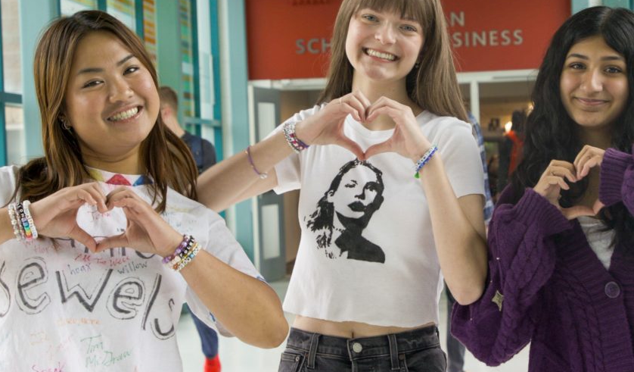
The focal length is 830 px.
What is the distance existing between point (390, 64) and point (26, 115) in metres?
3.72

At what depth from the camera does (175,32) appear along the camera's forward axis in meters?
7.55

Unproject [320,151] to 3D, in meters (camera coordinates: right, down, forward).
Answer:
(0.01, -0.07, 1.78)

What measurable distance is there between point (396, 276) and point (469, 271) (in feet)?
0.64

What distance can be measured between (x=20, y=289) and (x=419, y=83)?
2.91 ft

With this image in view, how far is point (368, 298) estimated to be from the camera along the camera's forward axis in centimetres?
165

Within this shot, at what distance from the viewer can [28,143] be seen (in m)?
4.87

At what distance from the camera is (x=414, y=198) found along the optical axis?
1669 millimetres

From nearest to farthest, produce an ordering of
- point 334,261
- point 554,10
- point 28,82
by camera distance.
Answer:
point 334,261
point 28,82
point 554,10

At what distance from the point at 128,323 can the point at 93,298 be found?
0.07m

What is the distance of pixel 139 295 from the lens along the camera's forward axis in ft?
4.66

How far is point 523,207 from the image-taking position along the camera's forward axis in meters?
1.44

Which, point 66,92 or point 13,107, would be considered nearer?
point 66,92

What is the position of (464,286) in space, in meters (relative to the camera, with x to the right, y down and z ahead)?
(0.27, 0.18, 1.51)

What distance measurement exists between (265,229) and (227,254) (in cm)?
842

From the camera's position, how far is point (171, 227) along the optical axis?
136 centimetres

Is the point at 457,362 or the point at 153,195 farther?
the point at 457,362

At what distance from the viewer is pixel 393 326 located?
5.41ft

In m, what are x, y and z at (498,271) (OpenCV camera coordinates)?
(0.33, 0.15, 1.47)

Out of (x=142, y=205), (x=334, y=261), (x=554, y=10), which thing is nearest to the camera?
(x=142, y=205)

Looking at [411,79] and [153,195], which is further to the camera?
[411,79]

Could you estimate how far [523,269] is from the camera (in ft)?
4.65

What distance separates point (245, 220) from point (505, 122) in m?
3.88
